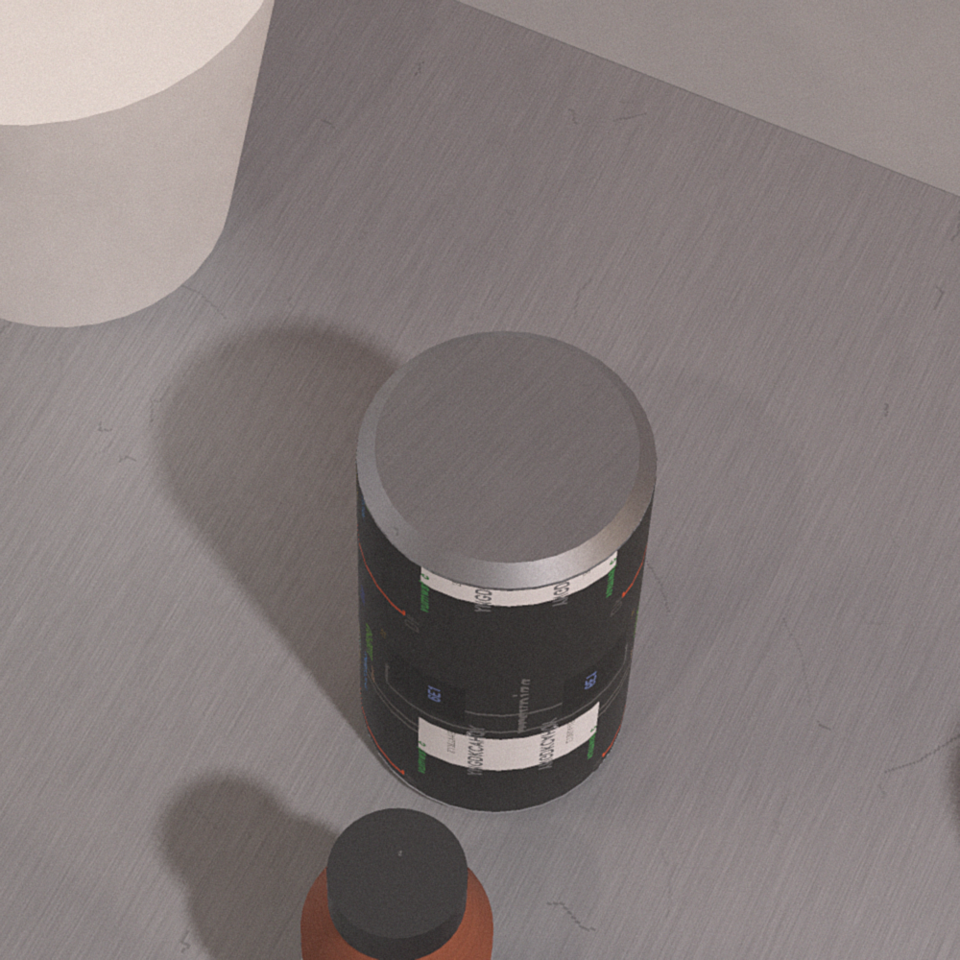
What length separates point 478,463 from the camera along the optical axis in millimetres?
721

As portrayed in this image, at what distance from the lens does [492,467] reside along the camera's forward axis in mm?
720

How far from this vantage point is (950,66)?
1714mm

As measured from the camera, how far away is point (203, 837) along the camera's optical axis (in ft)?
2.65

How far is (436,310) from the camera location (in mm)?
887

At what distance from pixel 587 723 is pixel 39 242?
0.612ft

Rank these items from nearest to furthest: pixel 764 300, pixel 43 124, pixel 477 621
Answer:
pixel 477 621
pixel 43 124
pixel 764 300

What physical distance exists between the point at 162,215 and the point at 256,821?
156 mm

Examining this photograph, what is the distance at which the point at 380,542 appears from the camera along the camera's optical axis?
72.2 cm

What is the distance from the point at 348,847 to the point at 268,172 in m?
0.26

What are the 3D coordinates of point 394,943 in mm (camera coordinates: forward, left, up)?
(696, 18, -97)

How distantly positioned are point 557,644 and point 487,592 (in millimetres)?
32

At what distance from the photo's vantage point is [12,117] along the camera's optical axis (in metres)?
0.77

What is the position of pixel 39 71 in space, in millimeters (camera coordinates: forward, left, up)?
(781, 104, 96)

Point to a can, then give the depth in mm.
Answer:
(500, 566), 708 mm

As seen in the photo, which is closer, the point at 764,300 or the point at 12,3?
the point at 12,3

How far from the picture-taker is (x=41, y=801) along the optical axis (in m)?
0.81

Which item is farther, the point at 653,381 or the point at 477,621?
the point at 653,381
